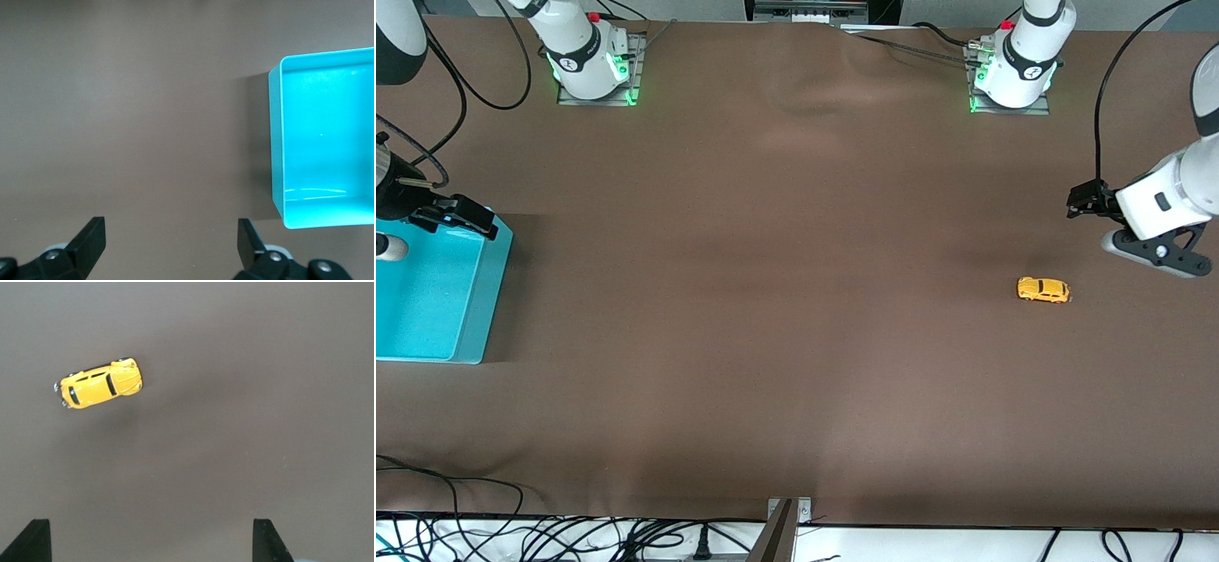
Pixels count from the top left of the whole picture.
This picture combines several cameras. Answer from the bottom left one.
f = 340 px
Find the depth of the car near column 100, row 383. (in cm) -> Roughly 42.7 cm.
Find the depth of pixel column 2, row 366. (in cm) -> Roughly 43.3 cm.
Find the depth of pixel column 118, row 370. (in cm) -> Roughly 43.5 cm.
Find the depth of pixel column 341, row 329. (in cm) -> Roughly 48.1 cm.
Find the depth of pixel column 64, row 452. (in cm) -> Roughly 49.3 cm.
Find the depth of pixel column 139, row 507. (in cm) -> Roughly 54.6 cm.
